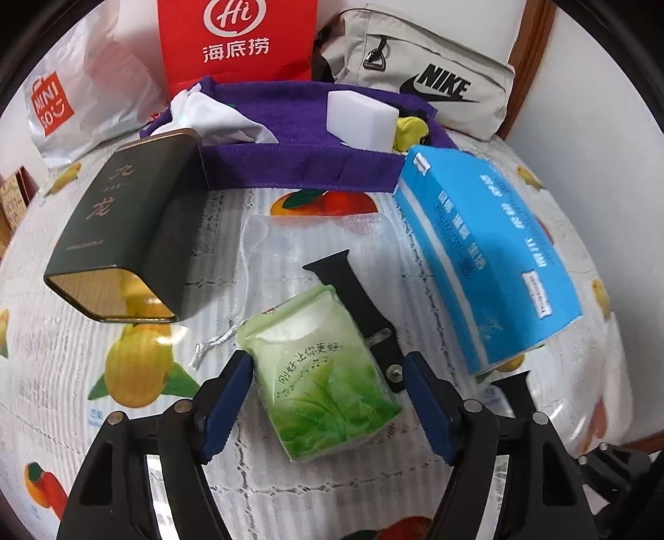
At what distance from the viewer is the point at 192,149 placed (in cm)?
13.6

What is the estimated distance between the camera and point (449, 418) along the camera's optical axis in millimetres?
66

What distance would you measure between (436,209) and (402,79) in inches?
11.07

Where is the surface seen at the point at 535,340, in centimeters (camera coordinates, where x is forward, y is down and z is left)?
(9.2, 2.5, -10.1)

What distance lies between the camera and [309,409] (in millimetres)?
97

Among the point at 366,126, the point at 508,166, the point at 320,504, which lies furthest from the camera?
the point at 508,166

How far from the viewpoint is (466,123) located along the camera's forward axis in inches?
12.42

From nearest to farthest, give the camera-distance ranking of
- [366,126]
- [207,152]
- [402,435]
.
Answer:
1. [402,435]
2. [207,152]
3. [366,126]

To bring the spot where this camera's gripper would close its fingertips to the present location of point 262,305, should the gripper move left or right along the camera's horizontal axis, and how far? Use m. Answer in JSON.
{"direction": "left", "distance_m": 0.038}

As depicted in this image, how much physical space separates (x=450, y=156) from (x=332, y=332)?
15.1 cm

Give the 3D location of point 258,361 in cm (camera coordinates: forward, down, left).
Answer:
(10.7, 3.2, 3.1)

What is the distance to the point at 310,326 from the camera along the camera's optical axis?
112mm

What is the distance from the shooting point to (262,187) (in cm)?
19.3

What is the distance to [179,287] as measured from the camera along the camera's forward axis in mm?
134

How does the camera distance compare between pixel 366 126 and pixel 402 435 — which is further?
pixel 366 126

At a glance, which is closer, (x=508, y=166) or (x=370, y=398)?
(x=370, y=398)

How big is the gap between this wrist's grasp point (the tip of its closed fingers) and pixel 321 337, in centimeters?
2.4

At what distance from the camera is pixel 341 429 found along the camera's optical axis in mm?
96

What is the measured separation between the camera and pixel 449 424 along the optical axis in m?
0.065

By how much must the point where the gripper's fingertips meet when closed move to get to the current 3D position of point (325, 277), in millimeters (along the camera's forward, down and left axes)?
(28, -42, 1)

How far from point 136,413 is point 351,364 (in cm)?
12.5

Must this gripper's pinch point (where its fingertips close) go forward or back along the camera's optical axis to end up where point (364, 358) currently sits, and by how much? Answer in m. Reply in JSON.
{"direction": "back", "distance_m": 0.021}

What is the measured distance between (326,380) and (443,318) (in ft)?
0.315

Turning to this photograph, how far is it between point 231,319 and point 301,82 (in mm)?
329

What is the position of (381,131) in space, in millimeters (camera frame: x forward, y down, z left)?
(193, -140, -47)

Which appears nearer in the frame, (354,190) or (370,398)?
(370,398)

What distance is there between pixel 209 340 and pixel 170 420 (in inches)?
2.86
